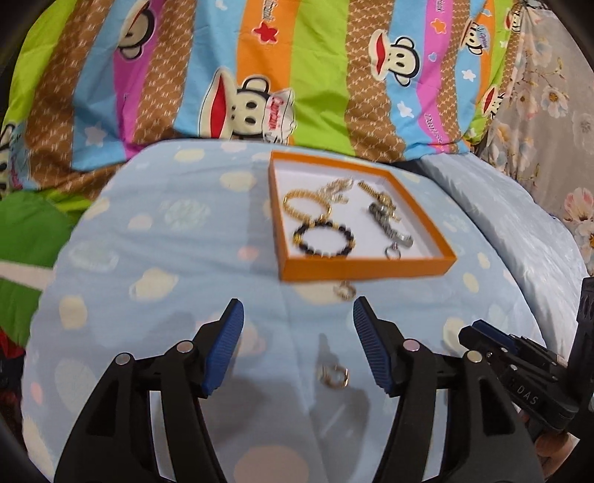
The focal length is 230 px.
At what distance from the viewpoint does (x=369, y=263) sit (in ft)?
0.63

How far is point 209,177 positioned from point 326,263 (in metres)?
0.21

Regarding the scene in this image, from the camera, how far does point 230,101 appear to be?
389 mm

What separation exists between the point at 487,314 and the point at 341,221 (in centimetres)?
23.5

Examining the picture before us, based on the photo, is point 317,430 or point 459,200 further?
point 459,200

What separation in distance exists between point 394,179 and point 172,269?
0.34 m

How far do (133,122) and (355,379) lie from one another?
0.60 meters

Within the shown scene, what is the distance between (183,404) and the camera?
4.7 cm

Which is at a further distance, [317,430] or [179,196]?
[179,196]

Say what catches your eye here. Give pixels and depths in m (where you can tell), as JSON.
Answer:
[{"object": "loose ring", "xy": [335, 376]}, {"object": "blue quilt", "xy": [178, 268], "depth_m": 0.180}]

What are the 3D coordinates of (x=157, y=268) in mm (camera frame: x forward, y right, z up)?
(174, -123, -24)

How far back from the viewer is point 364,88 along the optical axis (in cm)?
48.1

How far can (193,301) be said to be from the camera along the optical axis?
163 mm

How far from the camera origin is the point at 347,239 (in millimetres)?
249

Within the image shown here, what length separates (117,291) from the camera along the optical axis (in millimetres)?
147

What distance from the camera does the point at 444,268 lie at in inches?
9.04

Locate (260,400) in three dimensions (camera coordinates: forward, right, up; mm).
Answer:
(122, -24, -105)

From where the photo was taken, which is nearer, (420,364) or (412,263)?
(420,364)
